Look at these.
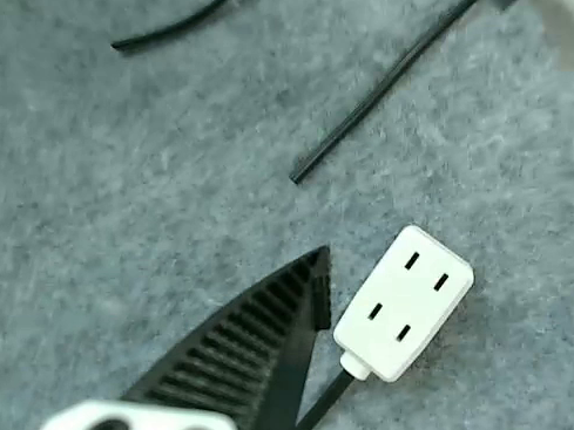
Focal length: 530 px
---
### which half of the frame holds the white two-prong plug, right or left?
right

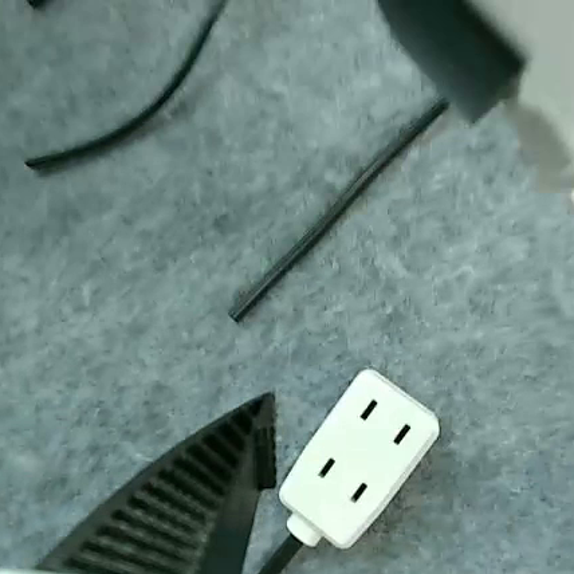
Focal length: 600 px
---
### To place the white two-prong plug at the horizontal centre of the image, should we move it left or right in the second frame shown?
left

